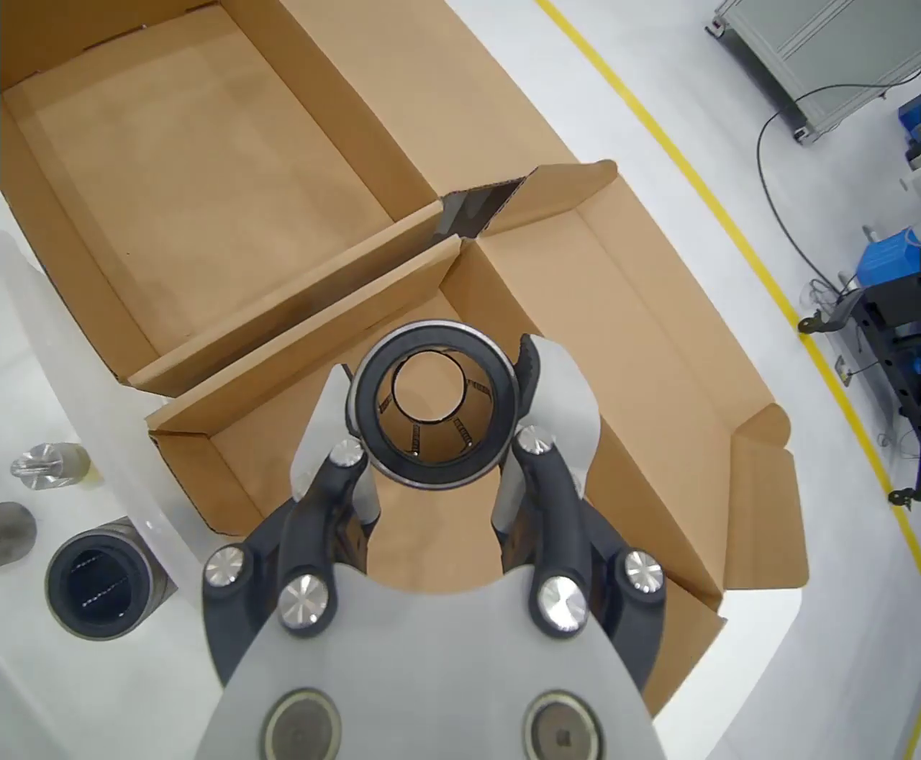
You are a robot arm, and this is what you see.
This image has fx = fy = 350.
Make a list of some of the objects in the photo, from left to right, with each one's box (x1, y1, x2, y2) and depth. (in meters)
1. open cardboard box: [0, 0, 442, 395], 0.255 m
2. small silver metal cylinder: [45, 517, 176, 641], 0.151 m
3. open cardboard box: [148, 162, 807, 712], 0.288 m

